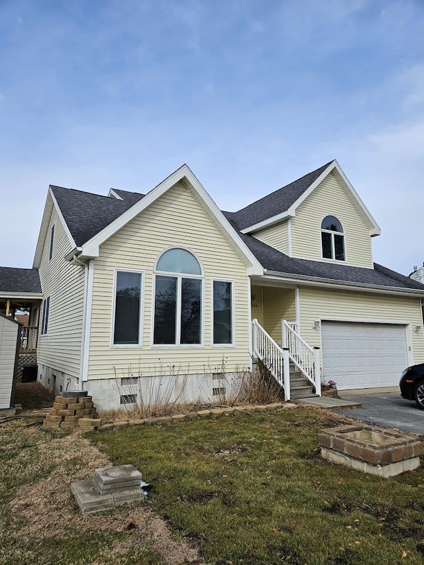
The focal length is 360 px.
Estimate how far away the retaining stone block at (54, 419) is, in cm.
682.0
